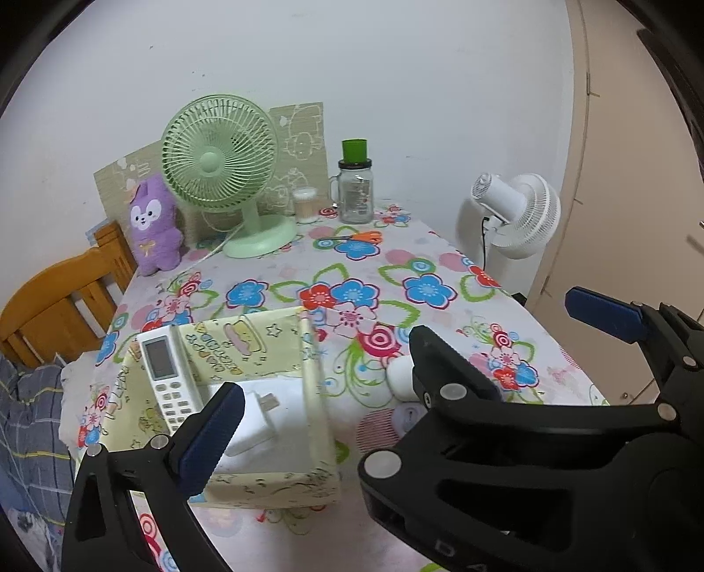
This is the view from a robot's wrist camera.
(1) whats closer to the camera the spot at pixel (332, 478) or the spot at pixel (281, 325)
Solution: The spot at pixel (332, 478)
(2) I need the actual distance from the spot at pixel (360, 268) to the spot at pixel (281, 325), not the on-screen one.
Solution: 239 mm
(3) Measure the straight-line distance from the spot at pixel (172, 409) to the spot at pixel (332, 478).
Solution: 179 mm
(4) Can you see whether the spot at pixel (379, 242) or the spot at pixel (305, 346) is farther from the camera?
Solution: The spot at pixel (379, 242)
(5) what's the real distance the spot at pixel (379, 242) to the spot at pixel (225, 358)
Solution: 366 mm
